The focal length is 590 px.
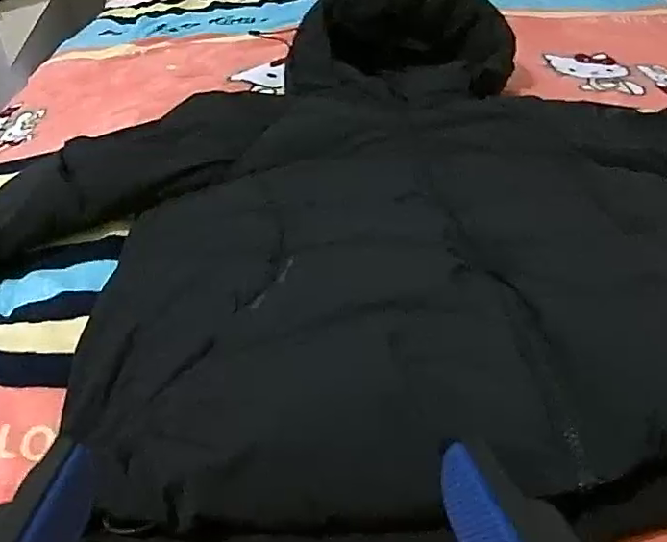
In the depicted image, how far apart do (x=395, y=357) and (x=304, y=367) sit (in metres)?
0.044

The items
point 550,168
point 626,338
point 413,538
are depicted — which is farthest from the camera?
point 550,168

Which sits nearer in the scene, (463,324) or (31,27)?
(463,324)

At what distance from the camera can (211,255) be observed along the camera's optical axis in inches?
16.93

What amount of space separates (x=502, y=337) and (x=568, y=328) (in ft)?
0.121

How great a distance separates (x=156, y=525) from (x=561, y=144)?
0.547 meters

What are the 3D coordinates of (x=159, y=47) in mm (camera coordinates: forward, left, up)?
(1119, 350, 464)

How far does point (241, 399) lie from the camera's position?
26.8cm

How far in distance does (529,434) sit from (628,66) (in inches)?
34.75

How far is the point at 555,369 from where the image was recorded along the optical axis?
0.897ft

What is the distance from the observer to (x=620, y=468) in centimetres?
22.5

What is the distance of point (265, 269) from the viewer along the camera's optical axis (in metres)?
0.399

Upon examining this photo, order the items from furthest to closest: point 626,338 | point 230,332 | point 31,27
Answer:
1. point 31,27
2. point 230,332
3. point 626,338

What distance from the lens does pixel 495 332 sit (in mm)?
296

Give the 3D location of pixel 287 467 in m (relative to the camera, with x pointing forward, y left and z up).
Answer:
(0.232, 0.018, -0.080)

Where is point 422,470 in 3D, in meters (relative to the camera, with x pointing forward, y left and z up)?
(0.231, -0.038, -0.081)

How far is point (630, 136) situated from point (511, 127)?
5.37 inches

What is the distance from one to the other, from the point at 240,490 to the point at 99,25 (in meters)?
1.475

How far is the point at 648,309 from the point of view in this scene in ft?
0.949

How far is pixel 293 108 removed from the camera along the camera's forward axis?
25.74 inches

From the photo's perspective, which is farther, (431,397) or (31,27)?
(31,27)

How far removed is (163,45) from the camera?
1131 millimetres

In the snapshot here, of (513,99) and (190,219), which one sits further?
(513,99)
